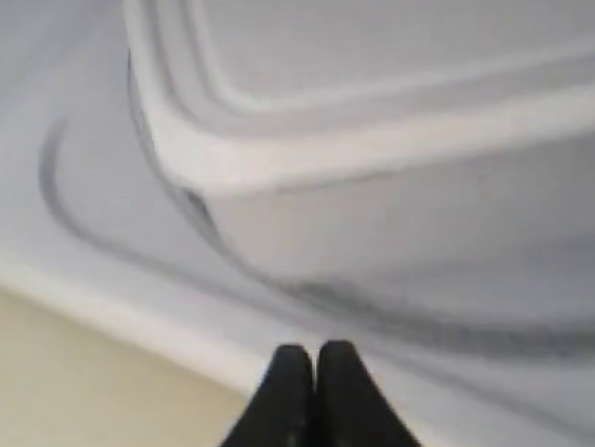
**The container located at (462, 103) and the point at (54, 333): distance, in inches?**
About 7.2 in

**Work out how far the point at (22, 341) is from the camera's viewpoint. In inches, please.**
About 9.9 in

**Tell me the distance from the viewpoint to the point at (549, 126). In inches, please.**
About 4.7 in

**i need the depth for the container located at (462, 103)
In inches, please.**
About 4.7 in

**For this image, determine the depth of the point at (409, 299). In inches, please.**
About 7.1 in

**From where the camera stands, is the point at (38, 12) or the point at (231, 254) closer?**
The point at (231, 254)

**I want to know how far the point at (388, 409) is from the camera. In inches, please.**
About 3.7 in

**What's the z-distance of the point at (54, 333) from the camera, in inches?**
About 9.9 in

